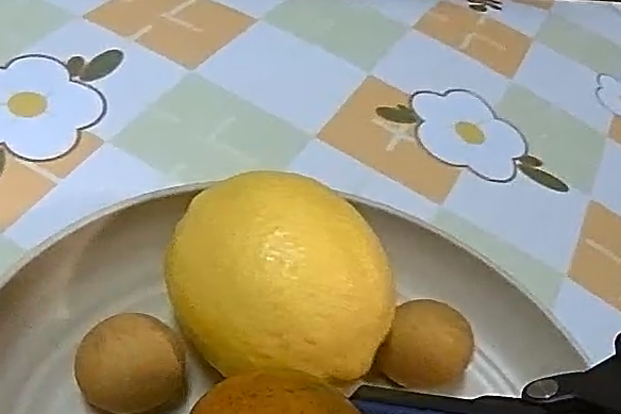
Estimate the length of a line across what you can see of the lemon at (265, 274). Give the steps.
True size: about 5.7 cm
Endpoints: (165, 268), (392, 282)
Size in the image = sqrt((392 - 165)^2 + (282 - 268)^2) = 227 px
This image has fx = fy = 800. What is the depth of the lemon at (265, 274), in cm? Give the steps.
Depth = focal length * true size / size in the image = 800 * 5.7 / 227 = 20.1 cm
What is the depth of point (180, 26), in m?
0.33
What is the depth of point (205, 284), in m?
0.19
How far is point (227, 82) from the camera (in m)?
0.31
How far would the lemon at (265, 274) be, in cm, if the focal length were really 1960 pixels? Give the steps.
Depth = focal length * true size / size in the image = 1960 * 5.7 / 227 = 49.2 cm
